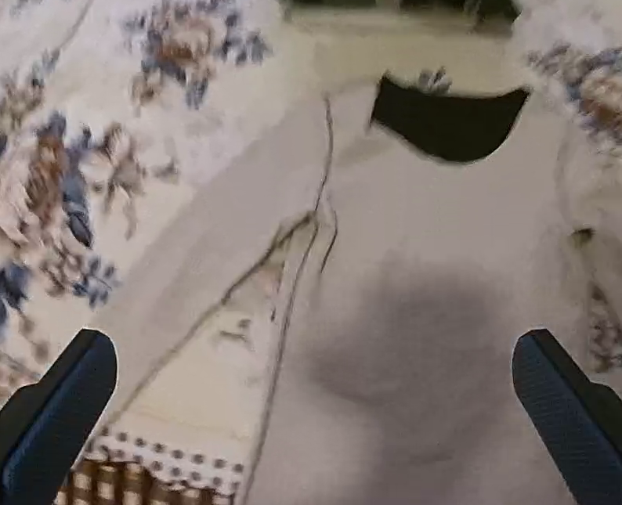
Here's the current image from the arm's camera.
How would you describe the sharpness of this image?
Soft and somewhat blurry.
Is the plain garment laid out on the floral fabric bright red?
No, the garment is a pale, greyish colour rather than bright red.
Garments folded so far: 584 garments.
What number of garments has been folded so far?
So far, 584 garments have been folded.
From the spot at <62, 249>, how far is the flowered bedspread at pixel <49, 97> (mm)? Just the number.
240
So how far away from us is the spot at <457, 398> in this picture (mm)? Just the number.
420
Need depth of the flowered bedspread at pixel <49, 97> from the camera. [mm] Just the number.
584
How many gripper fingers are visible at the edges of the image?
Two
